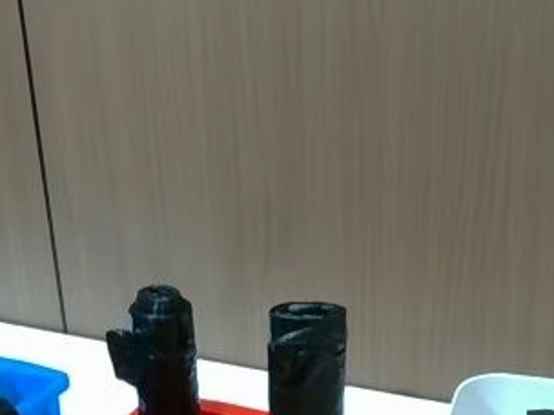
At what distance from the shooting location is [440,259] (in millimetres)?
586

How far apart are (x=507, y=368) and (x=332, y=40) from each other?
1.016ft

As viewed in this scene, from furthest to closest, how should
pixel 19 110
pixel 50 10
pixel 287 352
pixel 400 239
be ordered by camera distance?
pixel 19 110, pixel 50 10, pixel 400 239, pixel 287 352

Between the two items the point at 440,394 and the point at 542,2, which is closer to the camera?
the point at 542,2

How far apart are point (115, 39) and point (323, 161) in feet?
0.71

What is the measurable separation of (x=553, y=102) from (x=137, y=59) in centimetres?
35.7

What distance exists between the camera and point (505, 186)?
54.6 centimetres

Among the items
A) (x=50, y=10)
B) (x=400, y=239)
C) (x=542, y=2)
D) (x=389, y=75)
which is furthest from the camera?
(x=50, y=10)

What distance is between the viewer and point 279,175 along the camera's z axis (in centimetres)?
62.6

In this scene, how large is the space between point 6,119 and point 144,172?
15.6 cm

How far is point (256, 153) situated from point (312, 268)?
112 millimetres

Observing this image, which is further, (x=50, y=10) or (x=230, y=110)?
(x=50, y=10)

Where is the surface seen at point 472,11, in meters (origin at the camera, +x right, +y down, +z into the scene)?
(0.145, -0.145, 0.520)

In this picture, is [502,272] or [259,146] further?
[259,146]

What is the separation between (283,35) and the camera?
1.927 ft

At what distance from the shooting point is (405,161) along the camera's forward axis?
1.885ft

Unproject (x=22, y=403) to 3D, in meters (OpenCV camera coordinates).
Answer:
(-0.175, 0.137, 0.519)

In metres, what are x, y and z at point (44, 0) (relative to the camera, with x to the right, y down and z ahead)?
(-0.206, -0.185, 0.672)

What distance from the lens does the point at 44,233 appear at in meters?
0.75

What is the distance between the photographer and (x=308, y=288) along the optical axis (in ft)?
2.12

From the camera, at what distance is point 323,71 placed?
1.908ft

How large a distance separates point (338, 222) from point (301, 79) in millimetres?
125

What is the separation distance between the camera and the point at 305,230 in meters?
0.63
